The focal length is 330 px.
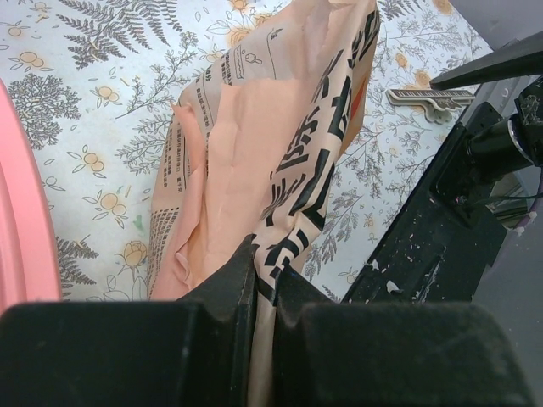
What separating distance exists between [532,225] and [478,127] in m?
0.146

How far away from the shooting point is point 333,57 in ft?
0.428

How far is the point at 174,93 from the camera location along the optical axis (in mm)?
295

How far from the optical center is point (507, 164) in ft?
1.251

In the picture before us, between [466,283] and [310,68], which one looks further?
[466,283]

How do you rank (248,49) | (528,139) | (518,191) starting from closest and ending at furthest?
(248,49), (528,139), (518,191)

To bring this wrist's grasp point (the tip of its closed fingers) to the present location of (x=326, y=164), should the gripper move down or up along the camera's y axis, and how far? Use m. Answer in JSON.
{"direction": "up", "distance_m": 0.031}

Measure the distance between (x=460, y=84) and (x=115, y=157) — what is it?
9.34 inches

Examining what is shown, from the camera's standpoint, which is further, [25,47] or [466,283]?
[466,283]

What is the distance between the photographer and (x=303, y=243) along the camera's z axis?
3.94 inches

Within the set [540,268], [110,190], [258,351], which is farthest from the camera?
[540,268]

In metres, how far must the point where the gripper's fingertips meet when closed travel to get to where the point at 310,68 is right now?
0.087

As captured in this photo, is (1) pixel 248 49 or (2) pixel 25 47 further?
(2) pixel 25 47

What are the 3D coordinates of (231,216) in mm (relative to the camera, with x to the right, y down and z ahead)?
(-16, 5, 160)

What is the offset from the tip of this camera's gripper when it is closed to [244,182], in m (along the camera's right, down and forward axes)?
(-0.009, -0.030, 0.015)

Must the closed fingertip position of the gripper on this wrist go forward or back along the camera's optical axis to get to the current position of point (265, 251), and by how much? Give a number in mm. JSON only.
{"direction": "back", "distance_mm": 51}

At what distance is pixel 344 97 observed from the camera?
0.385 ft

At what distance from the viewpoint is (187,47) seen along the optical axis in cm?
31.5

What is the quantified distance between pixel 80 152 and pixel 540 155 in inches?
17.30

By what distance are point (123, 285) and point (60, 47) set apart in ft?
0.659

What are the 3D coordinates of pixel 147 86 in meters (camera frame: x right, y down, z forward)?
(-0.102, -0.105, 0.288)

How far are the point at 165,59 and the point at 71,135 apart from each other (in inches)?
4.33

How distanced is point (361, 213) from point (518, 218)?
24.8 centimetres

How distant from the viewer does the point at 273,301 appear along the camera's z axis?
0.285ft

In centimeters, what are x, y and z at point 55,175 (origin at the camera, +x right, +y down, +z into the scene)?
(-15.3, -2.2, 24.1)

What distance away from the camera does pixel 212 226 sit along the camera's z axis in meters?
0.159

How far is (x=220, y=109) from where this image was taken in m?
0.187
